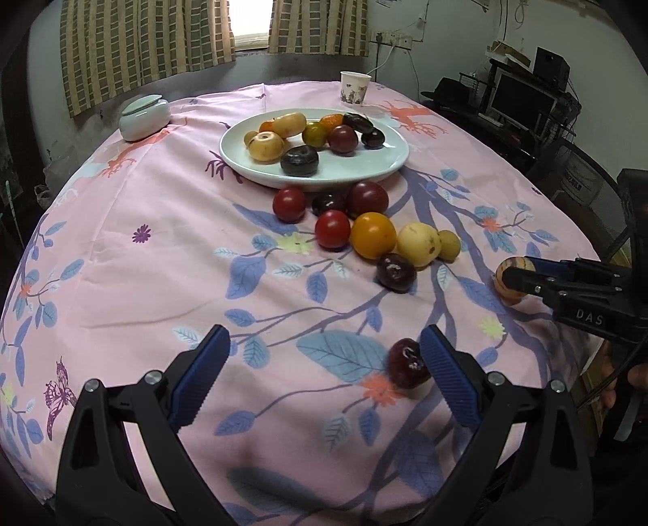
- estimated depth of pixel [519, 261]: 165 millimeters.
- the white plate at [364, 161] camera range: 313 millimeters.
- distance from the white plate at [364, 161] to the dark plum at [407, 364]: 263 millimeters.
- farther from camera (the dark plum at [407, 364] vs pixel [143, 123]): Pixel [143, 123].
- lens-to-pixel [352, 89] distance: 471 millimeters.
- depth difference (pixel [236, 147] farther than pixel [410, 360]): 173 millimeters.
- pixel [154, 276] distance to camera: 182 millimeters.
